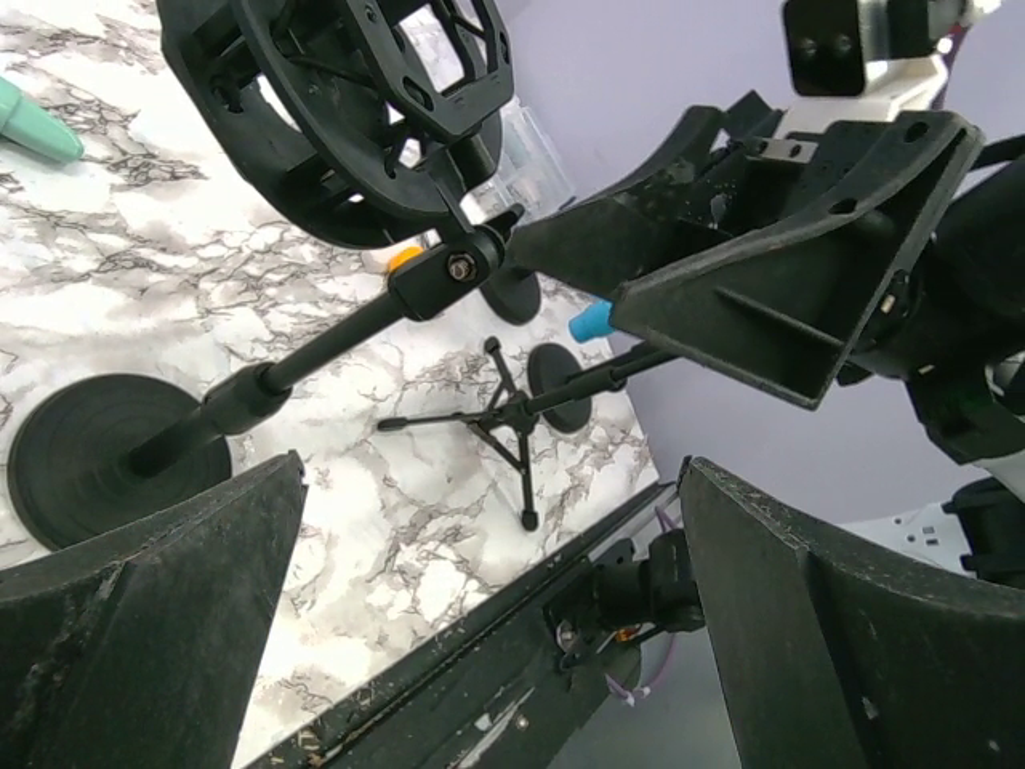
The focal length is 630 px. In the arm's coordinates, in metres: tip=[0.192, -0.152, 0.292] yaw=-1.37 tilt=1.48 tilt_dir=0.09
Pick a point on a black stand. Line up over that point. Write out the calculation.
Black stand: at (564, 388)
Going straight down, the gripper lands at: (65, 628)
Offset right in the picture ≈ 0.271 m
Offset up in the picture ≈ 0.221 m
Picture right, in the arm's axes = (cos(yaw), sin(yaw)) = (cos(-1.37), sin(-1.37)) = (0.199, -0.980)
Picture up, in the arm's axes = (-sin(yaw), cos(yaw)) = (0.980, 0.199)
Move = offset right * picture right + offset up * picture up = 0.271 * (0.199, -0.980) + 0.221 * (0.980, 0.199) = (0.271, -0.222) m
New position = tip + move = (0.192, -0.152) + (0.271, -0.222) = (0.463, -0.374) m
Distance to move = sqrt(0.271^2 + (-0.222)^2) = 0.350 m
Lined up to begin with (within 0.02 m)? 0.350 >= 0.02, so no
